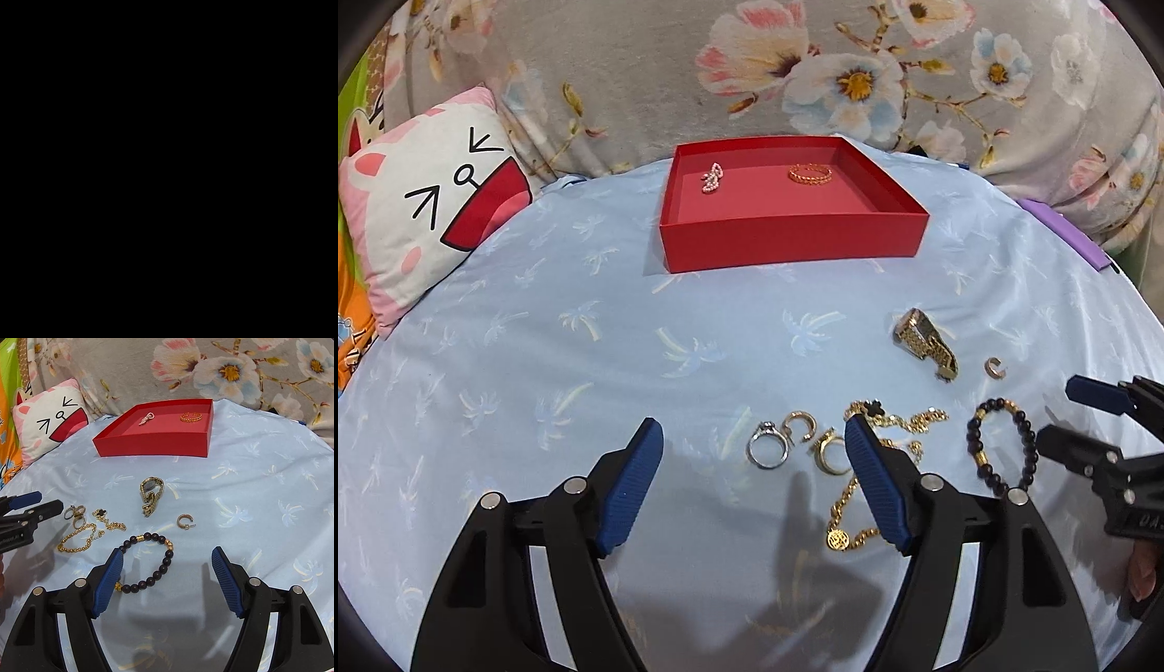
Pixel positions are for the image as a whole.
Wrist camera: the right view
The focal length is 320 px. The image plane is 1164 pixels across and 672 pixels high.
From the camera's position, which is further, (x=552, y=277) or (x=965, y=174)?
(x=965, y=174)

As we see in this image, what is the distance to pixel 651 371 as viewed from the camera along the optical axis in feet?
0.624

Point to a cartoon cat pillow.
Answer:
(423, 205)

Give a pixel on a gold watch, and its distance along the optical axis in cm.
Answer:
[927, 342], 19.0 cm

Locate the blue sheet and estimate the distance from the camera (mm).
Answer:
[595,335], 214 mm

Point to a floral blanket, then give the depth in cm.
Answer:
(804, 64), 36.9 cm

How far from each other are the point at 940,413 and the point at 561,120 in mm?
654

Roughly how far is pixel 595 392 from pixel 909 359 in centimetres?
20.0

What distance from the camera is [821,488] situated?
138 millimetres

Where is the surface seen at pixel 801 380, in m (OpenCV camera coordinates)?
(0.030, 0.026, 0.185)

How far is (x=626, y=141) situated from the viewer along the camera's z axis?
1.488 feet

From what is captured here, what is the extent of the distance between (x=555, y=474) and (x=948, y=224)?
18.33 inches

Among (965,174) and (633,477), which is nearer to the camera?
(633,477)

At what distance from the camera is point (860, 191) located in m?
0.371

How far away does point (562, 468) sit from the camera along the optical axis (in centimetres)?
14.1

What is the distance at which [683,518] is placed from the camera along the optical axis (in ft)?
0.421

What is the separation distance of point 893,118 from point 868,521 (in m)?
0.619

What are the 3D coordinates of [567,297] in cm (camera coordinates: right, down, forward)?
(-16.2, -3.4, 24.9)

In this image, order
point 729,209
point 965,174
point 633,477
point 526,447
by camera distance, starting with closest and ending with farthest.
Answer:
point 633,477 < point 526,447 < point 729,209 < point 965,174

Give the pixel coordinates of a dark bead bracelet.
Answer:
(999, 445)

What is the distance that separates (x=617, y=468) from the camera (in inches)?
3.18

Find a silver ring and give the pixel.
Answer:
[768, 447]

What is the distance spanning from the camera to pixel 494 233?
0.350m
